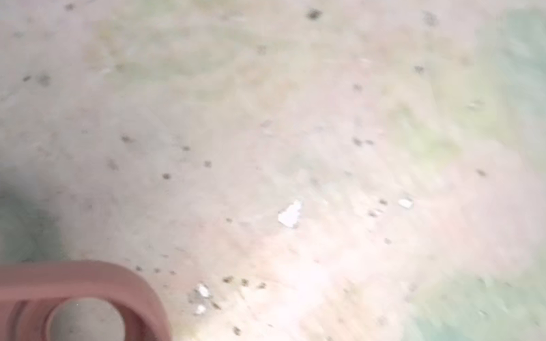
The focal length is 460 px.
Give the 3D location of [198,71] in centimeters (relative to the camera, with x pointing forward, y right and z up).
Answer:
(11.2, -1.9, 2.1)

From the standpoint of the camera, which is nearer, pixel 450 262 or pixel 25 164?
pixel 25 164

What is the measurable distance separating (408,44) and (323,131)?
0.028 meters

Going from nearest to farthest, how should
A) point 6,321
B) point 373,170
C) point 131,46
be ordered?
1. point 6,321
2. point 131,46
3. point 373,170

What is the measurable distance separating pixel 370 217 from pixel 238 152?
40mm

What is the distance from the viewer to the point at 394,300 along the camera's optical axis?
136 millimetres

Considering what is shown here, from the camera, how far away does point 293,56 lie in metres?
0.119

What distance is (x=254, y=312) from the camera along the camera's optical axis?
0.405ft

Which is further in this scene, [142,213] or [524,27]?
[524,27]

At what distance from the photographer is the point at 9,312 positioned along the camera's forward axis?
3.31 inches

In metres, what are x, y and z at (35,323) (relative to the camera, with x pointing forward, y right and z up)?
(0.089, -0.052, -0.031)

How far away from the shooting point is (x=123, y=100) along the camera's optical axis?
0.107 m

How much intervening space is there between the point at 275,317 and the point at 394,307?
35 millimetres

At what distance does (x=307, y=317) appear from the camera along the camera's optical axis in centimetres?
12.8

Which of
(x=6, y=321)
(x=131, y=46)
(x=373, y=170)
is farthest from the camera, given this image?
(x=373, y=170)

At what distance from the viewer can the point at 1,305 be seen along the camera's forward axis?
0.083 m

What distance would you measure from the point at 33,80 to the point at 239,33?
0.049 metres

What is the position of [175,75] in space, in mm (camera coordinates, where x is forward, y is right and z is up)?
(111, -24, 20)

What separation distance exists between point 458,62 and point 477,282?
0.057 meters

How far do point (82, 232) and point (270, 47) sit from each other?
62 millimetres

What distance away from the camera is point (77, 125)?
0.104m

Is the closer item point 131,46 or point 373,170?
point 131,46

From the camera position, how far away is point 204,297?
4.67 inches
